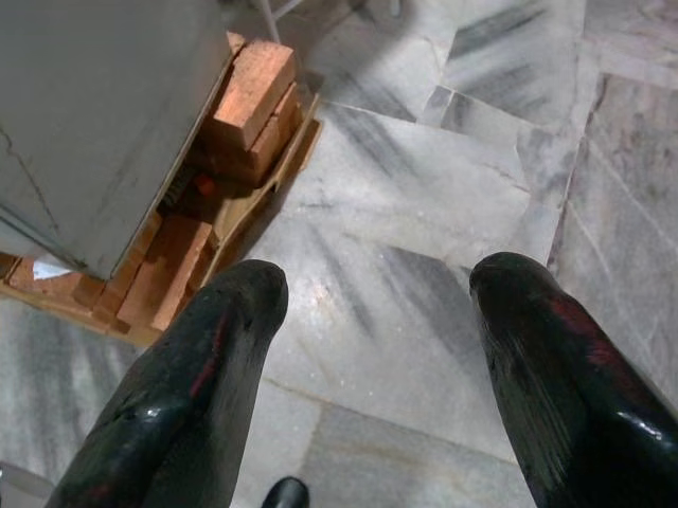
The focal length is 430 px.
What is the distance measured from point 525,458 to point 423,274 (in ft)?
2.43

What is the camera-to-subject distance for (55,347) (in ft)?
2.44

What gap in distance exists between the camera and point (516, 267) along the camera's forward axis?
91mm

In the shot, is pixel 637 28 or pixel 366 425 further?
pixel 637 28

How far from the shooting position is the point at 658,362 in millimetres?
754

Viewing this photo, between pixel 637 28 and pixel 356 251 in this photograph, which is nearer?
pixel 356 251

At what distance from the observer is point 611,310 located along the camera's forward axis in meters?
0.79

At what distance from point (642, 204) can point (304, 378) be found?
765 mm

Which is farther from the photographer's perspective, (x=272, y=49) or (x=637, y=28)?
(x=637, y=28)

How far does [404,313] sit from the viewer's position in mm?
776

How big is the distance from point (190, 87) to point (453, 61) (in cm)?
67.1

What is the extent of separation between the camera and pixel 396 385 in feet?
2.37

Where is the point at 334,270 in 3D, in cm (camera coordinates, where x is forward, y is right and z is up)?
(80.8, -0.7, -3.9)

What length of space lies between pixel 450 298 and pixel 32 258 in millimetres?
655

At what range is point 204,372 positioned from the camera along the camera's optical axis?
60mm

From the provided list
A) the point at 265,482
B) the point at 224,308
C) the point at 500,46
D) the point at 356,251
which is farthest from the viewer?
the point at 500,46

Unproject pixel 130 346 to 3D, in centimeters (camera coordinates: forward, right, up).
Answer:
(74.3, -35.7, -16.7)

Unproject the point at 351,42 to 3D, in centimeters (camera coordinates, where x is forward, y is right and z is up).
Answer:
(104.3, 3.3, 50.3)

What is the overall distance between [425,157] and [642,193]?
0.46 m

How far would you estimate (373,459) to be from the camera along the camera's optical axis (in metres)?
0.68

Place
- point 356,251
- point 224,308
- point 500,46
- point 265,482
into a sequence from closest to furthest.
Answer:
point 224,308 < point 265,482 < point 356,251 < point 500,46

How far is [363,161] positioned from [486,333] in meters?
0.84

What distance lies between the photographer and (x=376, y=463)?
2.214ft
